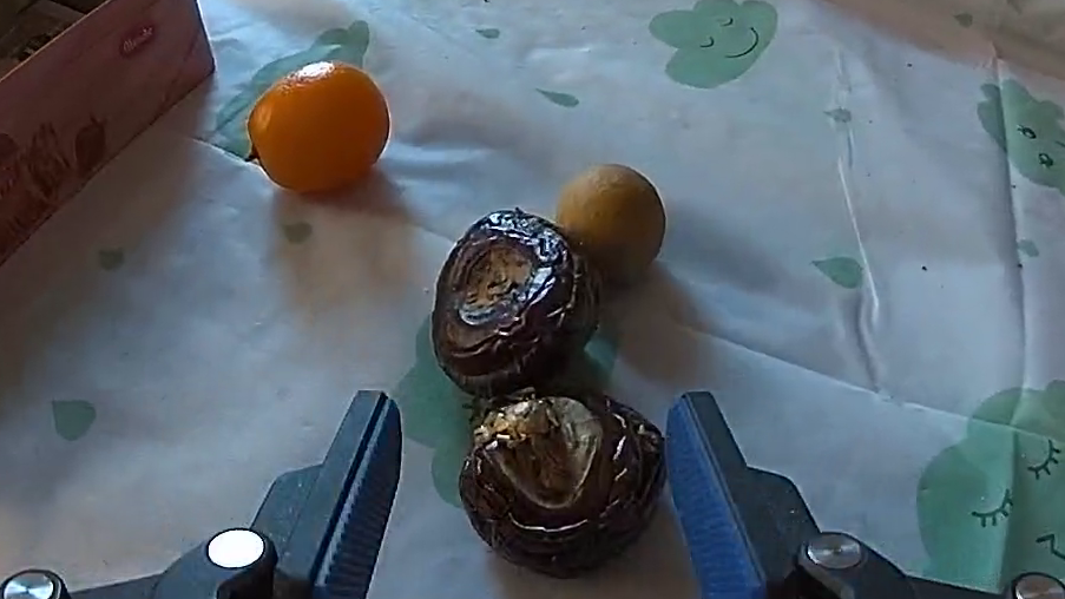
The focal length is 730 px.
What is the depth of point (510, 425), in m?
0.122
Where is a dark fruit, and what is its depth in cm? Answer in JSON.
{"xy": [563, 476], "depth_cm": 11.6}
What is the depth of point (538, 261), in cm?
14.6
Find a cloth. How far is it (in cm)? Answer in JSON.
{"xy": [968, 146], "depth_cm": 20.5}
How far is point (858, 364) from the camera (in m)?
0.152
